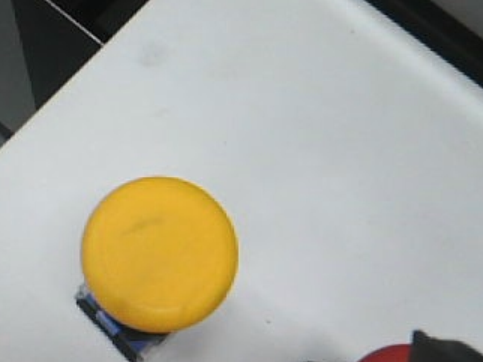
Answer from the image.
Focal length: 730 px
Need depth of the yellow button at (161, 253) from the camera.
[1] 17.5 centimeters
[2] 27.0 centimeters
[1]
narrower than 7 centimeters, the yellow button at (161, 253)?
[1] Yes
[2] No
[1]
